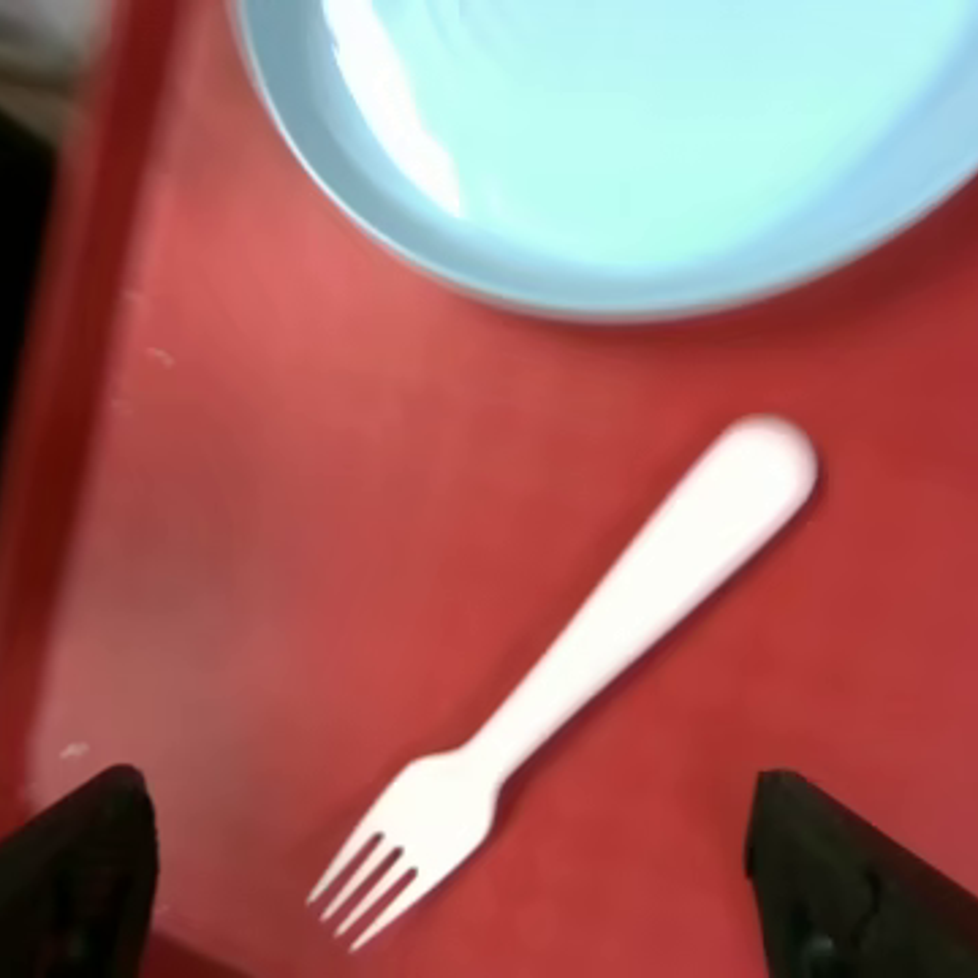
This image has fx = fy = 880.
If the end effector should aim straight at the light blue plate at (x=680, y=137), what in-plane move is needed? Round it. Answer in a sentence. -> Centering the claw on the light blue plate means moving it 5 centimeters right and 6 centimeters up.
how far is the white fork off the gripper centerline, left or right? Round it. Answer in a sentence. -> In the left-right direction, the white fork is displaced from the claw by 3 centimeters right.
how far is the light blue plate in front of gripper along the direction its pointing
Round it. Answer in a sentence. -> Moving straight along its axis, the tool tip reaches the level of the light blue plate after 14 centimeters.
